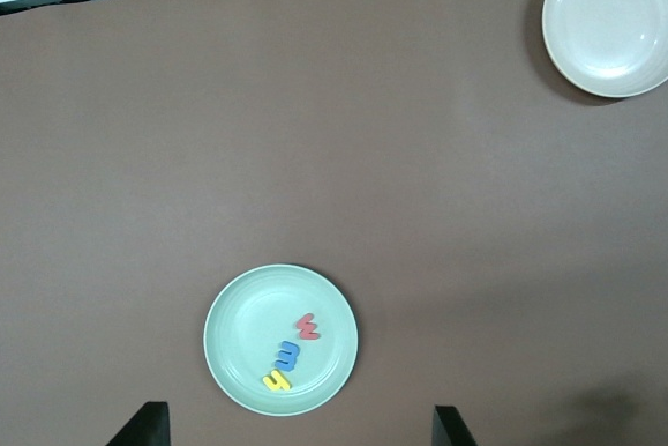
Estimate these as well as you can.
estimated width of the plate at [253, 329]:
8 in
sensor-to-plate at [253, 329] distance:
23 in
